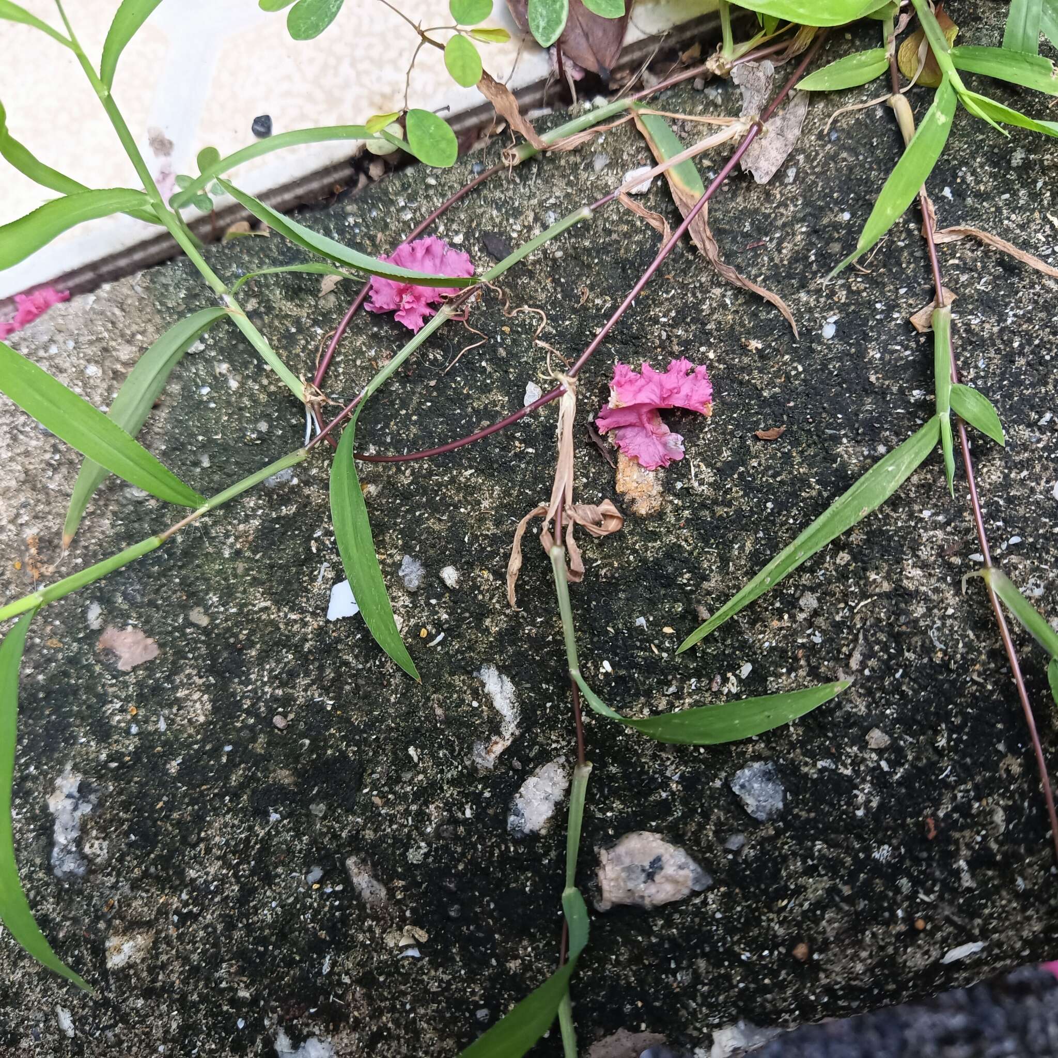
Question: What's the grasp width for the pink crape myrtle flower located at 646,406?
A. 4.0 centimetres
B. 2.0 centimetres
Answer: B

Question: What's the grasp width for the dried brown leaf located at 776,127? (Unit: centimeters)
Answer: 1.2 centimetres

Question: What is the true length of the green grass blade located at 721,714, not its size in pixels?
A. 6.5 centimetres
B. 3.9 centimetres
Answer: B

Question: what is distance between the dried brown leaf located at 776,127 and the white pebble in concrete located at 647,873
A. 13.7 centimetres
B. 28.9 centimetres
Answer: A

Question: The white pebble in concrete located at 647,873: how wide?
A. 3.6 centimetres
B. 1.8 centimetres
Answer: B

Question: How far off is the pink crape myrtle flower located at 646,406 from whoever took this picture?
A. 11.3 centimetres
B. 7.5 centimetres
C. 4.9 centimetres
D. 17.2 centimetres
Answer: D

